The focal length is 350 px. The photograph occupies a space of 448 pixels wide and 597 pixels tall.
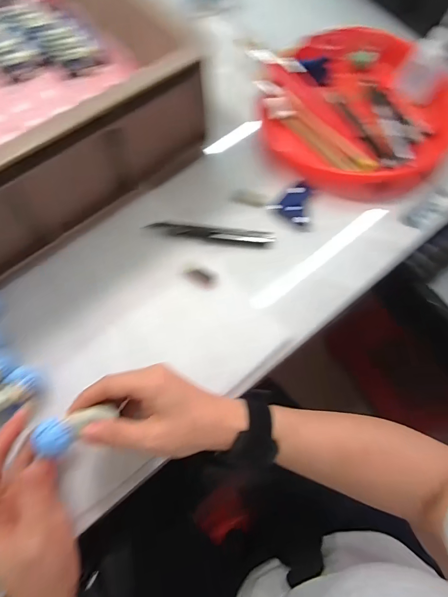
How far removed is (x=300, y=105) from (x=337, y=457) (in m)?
0.41

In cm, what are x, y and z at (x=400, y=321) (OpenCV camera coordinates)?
(28.6, 3.7, 57.0)

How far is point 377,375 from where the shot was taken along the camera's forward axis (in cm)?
60.3

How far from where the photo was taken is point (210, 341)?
0.36m

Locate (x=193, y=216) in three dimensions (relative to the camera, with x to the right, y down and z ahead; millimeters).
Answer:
(-35, -93, 402)

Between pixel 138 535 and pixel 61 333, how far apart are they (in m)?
0.48

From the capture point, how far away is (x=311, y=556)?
38.3cm

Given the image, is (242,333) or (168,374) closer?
(168,374)

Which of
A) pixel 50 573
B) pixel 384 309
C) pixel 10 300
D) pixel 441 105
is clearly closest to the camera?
pixel 50 573

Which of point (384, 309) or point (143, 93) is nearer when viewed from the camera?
point (143, 93)

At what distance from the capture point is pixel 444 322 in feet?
1.72

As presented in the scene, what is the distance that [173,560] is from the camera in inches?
24.73

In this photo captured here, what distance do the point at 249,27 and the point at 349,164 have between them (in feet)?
1.16

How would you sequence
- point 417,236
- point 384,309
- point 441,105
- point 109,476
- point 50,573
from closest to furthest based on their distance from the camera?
point 50,573 → point 109,476 → point 417,236 → point 441,105 → point 384,309

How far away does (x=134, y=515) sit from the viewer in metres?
0.64

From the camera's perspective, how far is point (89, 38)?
18.65 inches

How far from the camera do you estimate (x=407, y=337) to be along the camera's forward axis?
22.23 inches

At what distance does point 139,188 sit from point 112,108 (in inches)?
4.27

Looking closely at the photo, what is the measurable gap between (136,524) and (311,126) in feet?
2.31

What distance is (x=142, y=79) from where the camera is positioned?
32.4 centimetres

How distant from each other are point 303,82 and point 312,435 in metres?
0.44

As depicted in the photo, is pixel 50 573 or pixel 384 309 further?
pixel 384 309

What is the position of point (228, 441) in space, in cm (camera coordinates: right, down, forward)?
(0.4, 11.2, 27.5)
